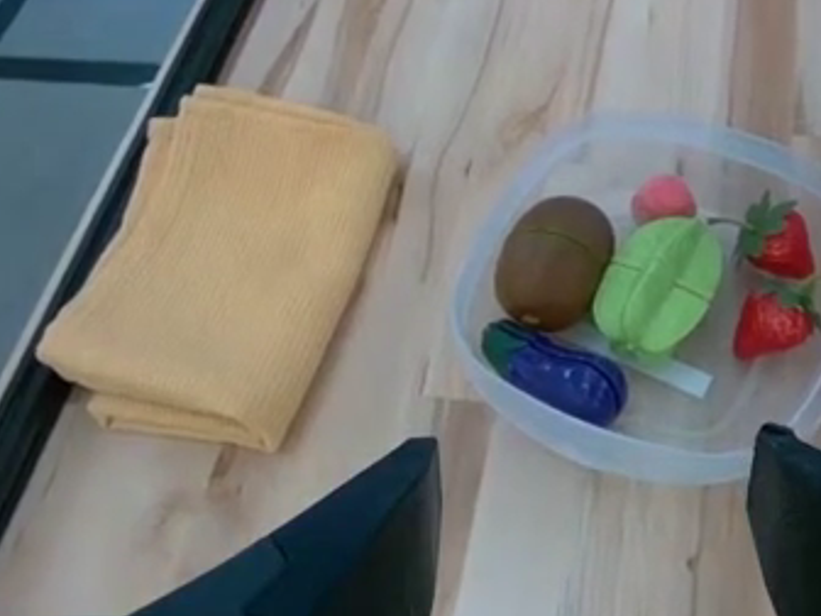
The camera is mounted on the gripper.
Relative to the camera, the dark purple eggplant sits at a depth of 342 millimeters.
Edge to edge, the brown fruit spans 47 millimeters.
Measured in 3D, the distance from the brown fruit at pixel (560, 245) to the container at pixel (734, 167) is 101 millimeters.
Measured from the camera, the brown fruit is 353 millimeters away.
